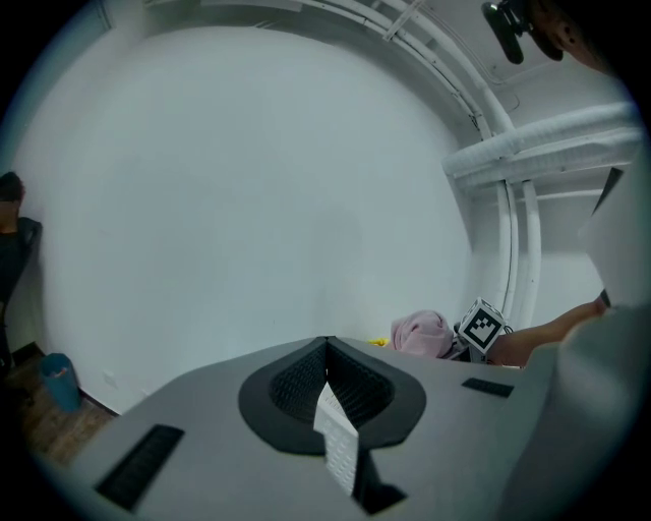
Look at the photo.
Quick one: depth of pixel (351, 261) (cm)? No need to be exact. Around 56 centimeters.
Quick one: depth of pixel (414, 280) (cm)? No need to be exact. Around 69 centimeters.
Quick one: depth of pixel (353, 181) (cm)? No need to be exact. Around 56 centimeters.
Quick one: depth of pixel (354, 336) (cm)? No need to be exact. Around 58 centimeters.
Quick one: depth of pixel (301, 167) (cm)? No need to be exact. Around 49 centimeters.
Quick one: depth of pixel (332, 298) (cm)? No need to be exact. Around 54 centimeters.
